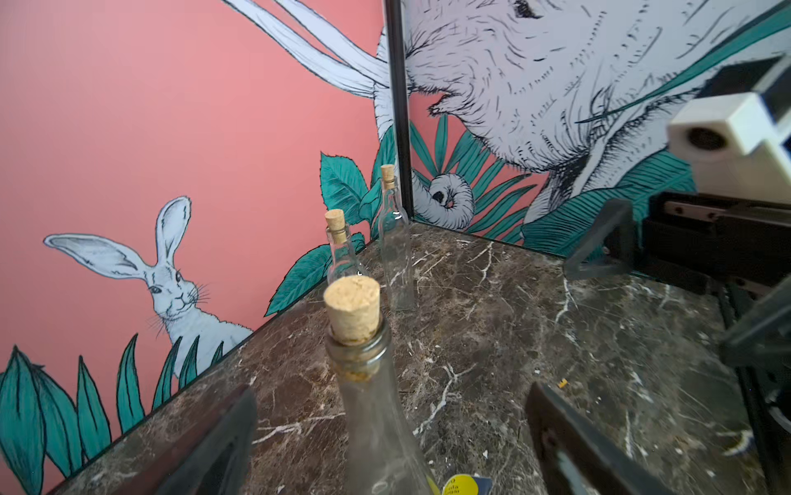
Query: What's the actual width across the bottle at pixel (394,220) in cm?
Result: 5.6cm.
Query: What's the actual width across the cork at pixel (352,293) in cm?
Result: 2.0cm.
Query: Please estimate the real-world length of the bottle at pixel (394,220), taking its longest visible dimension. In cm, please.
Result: 27.1cm.
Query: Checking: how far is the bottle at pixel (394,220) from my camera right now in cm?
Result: 48.0cm.
